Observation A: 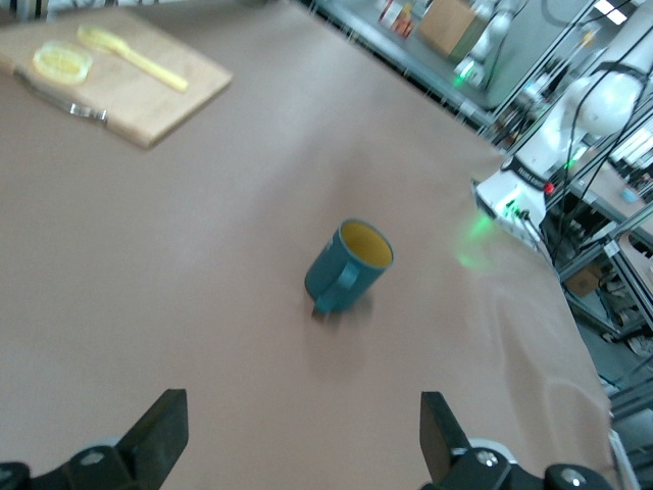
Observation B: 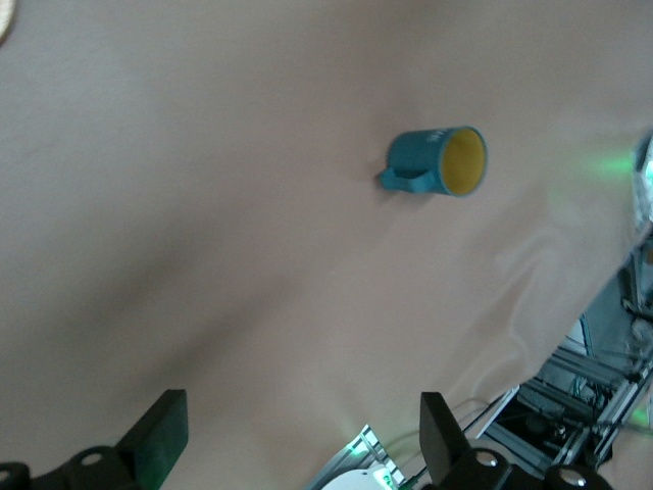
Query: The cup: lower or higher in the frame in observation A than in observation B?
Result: Lower.
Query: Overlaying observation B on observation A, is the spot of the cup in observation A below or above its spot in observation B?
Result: Below.
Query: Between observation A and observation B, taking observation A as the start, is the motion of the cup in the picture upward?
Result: Yes.
